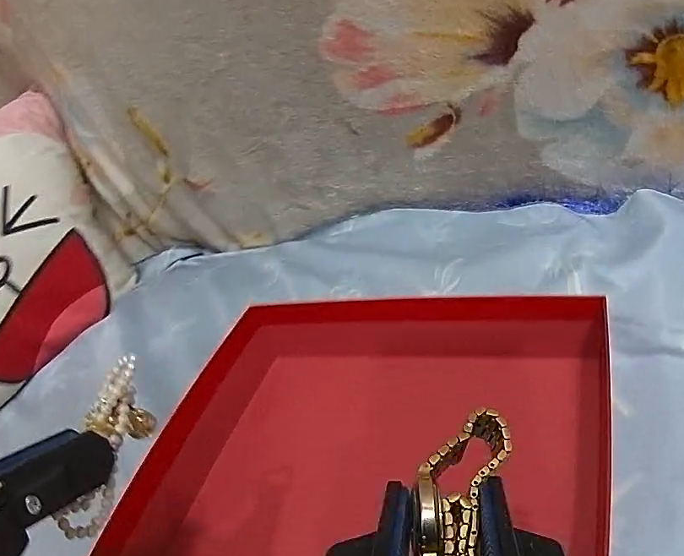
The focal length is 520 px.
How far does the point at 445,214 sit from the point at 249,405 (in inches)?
9.09

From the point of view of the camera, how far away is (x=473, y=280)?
1.156 ft

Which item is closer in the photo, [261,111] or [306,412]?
[306,412]

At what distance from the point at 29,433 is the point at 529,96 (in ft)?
1.715

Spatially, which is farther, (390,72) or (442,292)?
(390,72)

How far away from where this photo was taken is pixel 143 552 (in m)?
0.250

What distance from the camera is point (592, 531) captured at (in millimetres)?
199

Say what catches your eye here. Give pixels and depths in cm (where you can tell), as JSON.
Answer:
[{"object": "chain band", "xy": [473, 470]}, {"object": "pearls", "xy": [118, 398], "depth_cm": 18.3}, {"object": "shallow red box", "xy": [595, 394]}]

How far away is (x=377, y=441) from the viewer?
0.959 ft

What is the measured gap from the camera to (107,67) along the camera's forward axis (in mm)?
466

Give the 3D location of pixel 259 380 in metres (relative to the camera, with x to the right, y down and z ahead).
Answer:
(-0.060, 0.072, 0.370)

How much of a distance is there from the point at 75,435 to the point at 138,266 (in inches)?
19.65

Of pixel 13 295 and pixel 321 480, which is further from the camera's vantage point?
pixel 13 295

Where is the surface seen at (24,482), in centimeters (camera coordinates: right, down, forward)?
(-9.4, 5.1, 12.2)

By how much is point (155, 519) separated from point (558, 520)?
0.220 meters

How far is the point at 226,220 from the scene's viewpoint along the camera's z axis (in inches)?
22.08

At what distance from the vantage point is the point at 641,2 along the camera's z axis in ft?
0.894

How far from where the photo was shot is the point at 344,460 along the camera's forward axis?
288 mm
